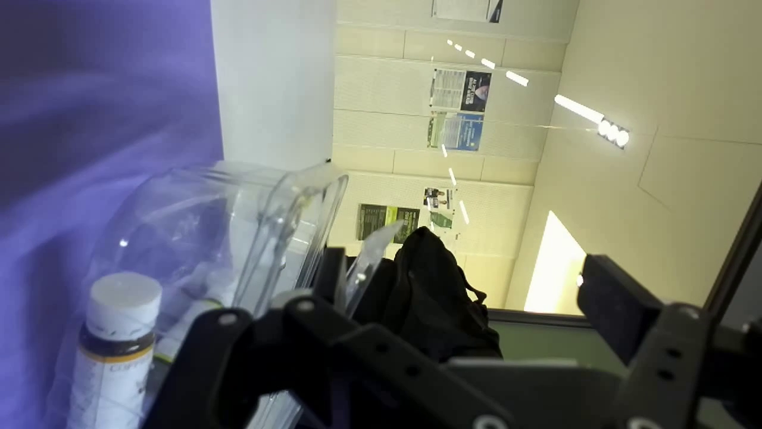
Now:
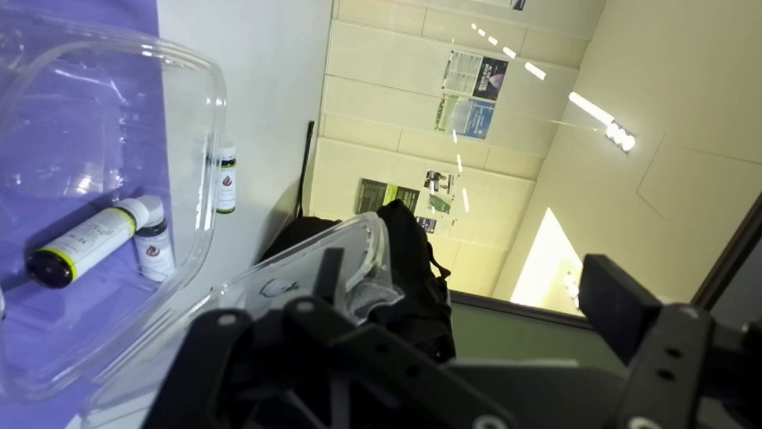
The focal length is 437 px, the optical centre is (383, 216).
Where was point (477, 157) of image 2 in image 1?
[472, 169]
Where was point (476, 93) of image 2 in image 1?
[464, 107]
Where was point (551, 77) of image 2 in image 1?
[534, 82]
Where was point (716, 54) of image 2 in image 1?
[697, 43]
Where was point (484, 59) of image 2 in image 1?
[468, 73]
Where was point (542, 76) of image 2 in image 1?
[524, 83]
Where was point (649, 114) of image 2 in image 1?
[638, 108]
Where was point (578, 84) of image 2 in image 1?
[562, 86]
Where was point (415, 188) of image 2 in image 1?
[414, 207]
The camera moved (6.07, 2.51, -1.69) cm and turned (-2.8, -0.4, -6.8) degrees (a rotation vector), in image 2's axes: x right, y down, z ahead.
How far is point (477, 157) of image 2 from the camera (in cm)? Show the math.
In image 1: (472, 169)
Lens distortion: small
Without the rotation = (472, 169) rotated by (2.8, 0.4, 6.8) degrees = (482, 158)
Shift in x = 482 − 477 = 5 px, too small to triangulate
Depth by eye ≈ 484.3 cm
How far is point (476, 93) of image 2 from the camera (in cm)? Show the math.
In image 1: (464, 107)
Lens distortion: small
Without the rotation = (464, 107) rotated by (2.8, 0.4, 6.8) degrees = (482, 95)
Shift in x = 482 − 476 = 6 px, too small to triangulate
Depth by eye ≈ 459.4 cm
